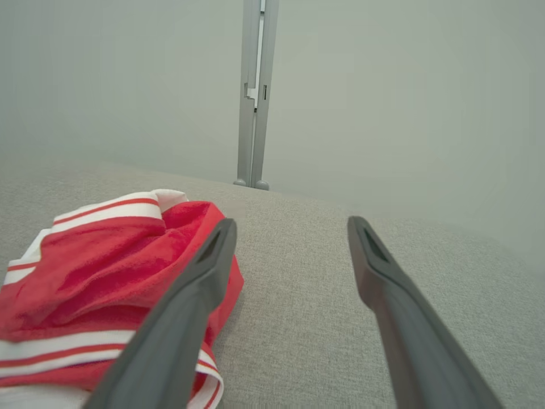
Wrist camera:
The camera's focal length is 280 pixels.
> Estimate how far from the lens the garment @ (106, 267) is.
Approx. 15.6 centimeters
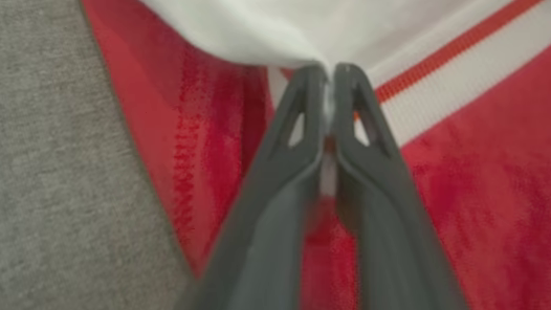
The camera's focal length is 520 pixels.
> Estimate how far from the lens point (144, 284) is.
Approx. 12.3 centimeters
